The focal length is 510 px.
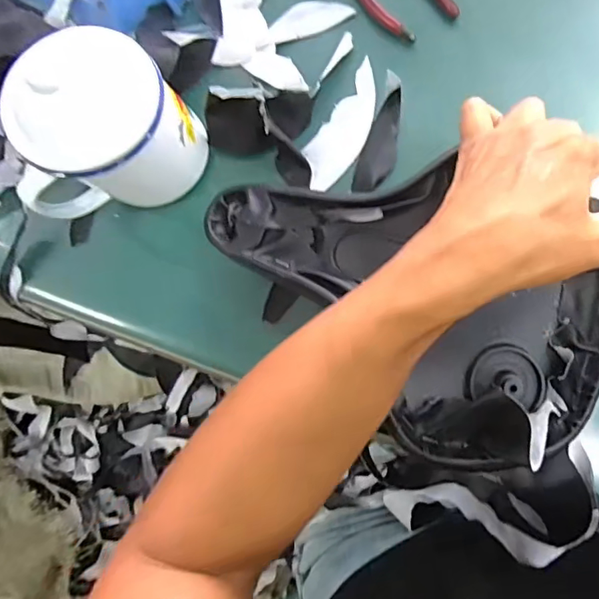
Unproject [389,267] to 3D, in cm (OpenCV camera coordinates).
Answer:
(4.2, -1.5, 22.4)

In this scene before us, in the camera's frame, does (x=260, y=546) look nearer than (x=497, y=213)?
No

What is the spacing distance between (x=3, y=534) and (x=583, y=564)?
0.783 metres

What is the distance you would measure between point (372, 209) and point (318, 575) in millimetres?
332

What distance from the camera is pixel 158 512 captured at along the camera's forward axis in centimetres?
25.6

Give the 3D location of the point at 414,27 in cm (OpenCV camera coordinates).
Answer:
(8.6, -20.6, 35.0)

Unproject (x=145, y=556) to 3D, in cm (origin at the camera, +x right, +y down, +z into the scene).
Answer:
(-6.1, 10.8, 25.4)

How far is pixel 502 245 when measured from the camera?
19.2 centimetres

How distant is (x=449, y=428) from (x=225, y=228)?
181mm

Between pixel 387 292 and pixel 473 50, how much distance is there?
0.246m

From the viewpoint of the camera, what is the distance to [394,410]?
0.874 feet

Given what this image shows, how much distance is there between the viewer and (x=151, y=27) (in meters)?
0.382

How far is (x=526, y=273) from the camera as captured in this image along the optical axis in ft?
0.639

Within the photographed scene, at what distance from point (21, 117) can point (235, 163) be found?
0.409ft

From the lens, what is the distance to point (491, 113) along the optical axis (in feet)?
0.809

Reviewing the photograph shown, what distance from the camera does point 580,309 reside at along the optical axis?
0.890ft

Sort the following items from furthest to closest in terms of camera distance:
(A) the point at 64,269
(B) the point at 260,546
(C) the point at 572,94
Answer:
(A) the point at 64,269
(C) the point at 572,94
(B) the point at 260,546

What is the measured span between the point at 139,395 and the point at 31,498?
0.232m

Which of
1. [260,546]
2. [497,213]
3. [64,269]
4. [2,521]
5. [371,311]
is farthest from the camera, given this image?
[2,521]

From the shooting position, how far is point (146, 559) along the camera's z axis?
0.832 ft

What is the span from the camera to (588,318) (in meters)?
0.269

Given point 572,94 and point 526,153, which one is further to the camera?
point 572,94

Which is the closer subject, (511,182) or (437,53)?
(511,182)
